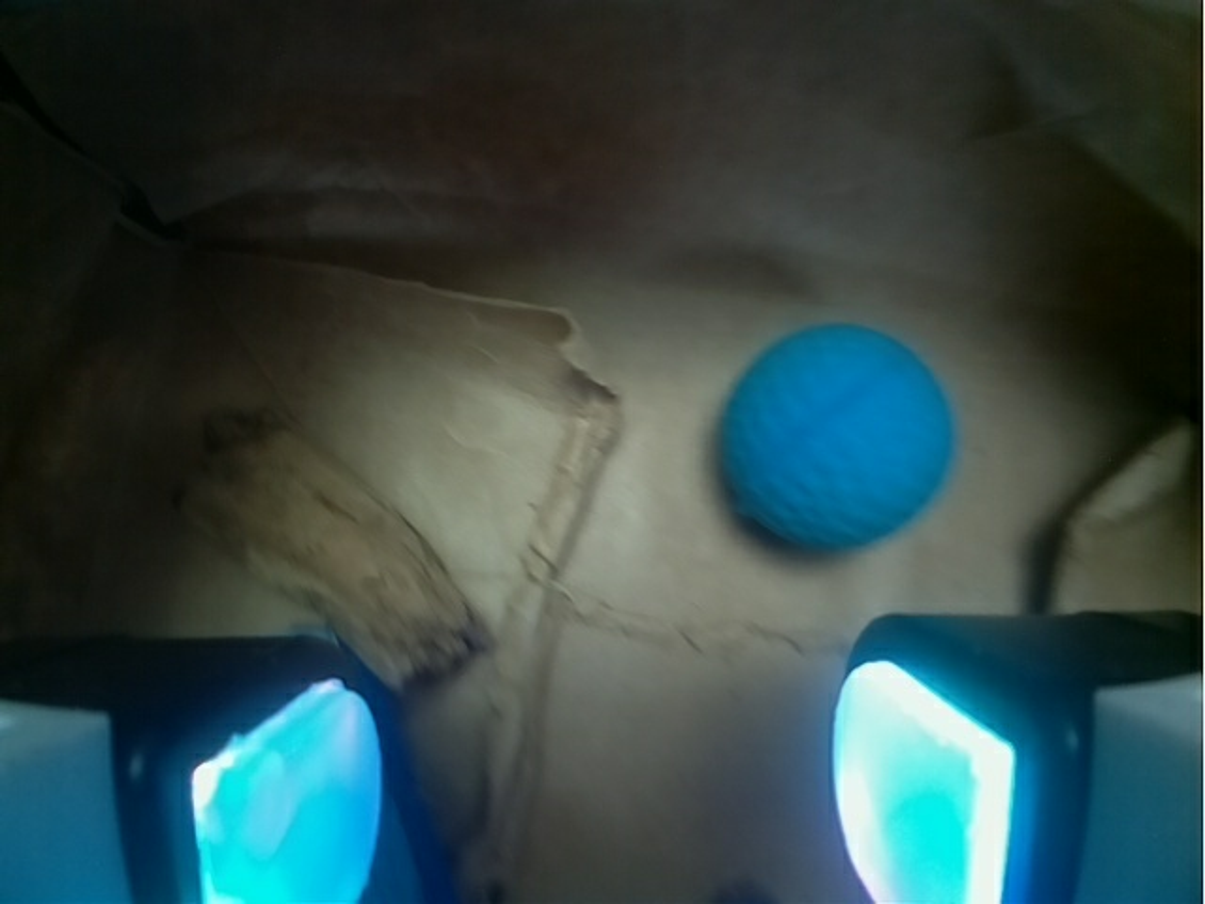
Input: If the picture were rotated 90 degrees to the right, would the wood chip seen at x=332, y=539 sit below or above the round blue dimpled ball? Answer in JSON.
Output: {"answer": "above"}
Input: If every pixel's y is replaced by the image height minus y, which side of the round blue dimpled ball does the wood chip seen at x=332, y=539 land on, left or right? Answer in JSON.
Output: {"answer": "left"}
